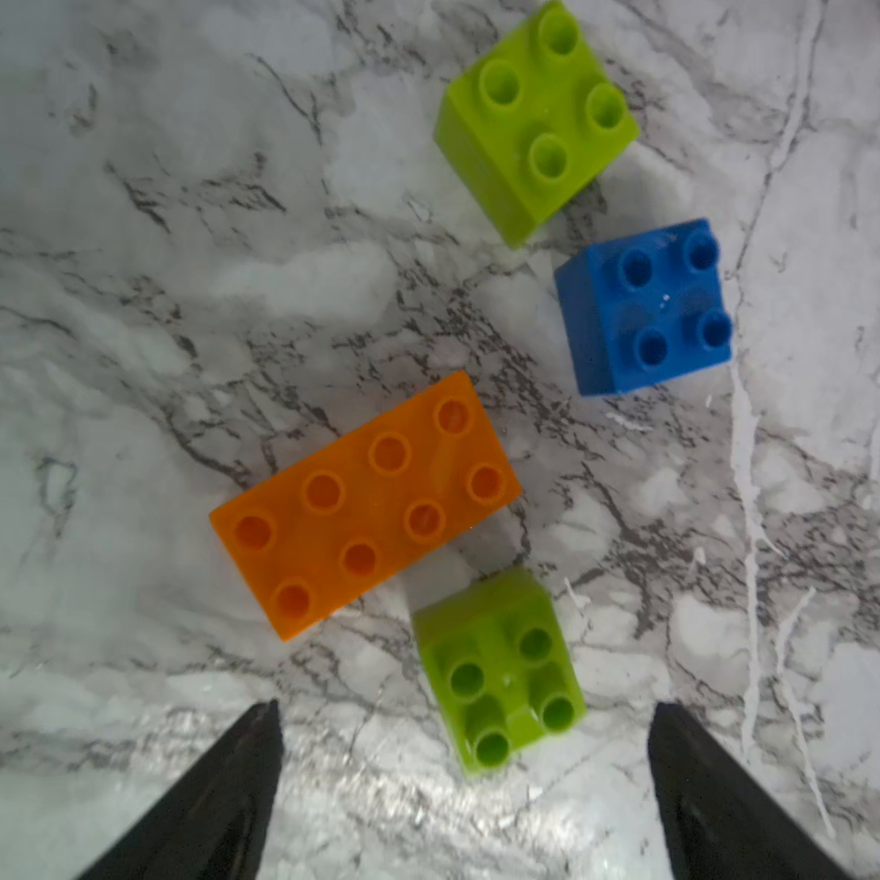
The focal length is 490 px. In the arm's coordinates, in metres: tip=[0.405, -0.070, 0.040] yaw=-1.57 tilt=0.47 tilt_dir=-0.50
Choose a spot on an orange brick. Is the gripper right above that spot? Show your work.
Orange brick: pixel (362, 503)
Spot straight below the gripper: (447, 699)
Error right in the picture ≈ -0.016 m
Error up in the picture ≈ 0.039 m
Picture right, in the arm's axes = (cos(yaw), sin(yaw)) = (cos(-1.57), sin(-1.57)) = (0.001, -1.000)
Picture up, in the arm's axes = (-sin(yaw), cos(yaw)) = (1.000, 0.001)
Move = error right × picture right + error up × picture up = -0.016 × (0.001, -1.000) + 0.039 × (1.000, 0.001) = (0.039, 0.016) m
New position = tip + move = (0.405, -0.070) + (0.039, 0.016) = (0.444, -0.054) m
Length of the move = √(0.039² + 0.016²) = 0.042 m
Lined up (within 0.02 m)? 0.042 ≥ 0.02, so no
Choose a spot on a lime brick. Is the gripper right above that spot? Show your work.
Lime brick: pixel (500, 669)
Spot straight below the gripper: (447, 699)
Error right in the picture ≈ 0.012 m
Error up in the picture ≈ 0.004 m
Picture right, in the arm's axes = (cos(yaw), sin(yaw)) = (cos(-1.57), sin(-1.57)) = (0.001, -1.000)
Picture up, in the arm's axes = (-sin(yaw), cos(yaw)) = (1.000, 0.001)
Move = error right × picture right + error up × picture up = 0.012 × (0.001, -1.000) + 0.004 × (1.000, 0.001) = (0.004, -0.012) m
New position = tip + move = (0.405, -0.070) + (0.004, -0.012) = (0.409, -0.082) m
Length of the move = √(0.004² + (-0.012)²) = 0.013 m
Lined up (within 0.02 m)? 0.013 < 0.02, so yes
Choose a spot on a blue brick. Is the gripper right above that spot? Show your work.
Blue brick: pixel (645, 305)
Spot straight below the gripper: (447, 699)
Error right in the picture ≈ 0.046 m
Error up in the picture ≈ 0.079 m
Picture right, in the arm's axes = (cos(yaw), sin(yaw)) = (cos(-1.57), sin(-1.57)) = (0.001, -1.000)
Picture up, in the arm's axes = (-sin(yaw), cos(yaw)) = (1.000, 0.001)
Move = error right × picture right + error up × picture up = 0.046 × (0.001, -1.000) + 0.079 × (1.000, 0.001) = (0.079, -0.046) m
New position = tip + move = (0.405, -0.070) + (0.079, -0.046) = (0.484, -0.116) m
Length of the move = √(0.079² + (-0.046)²) = 0.091 m
Lined up (within 0.02 m)? 0.091 ≥ 0.02, so no
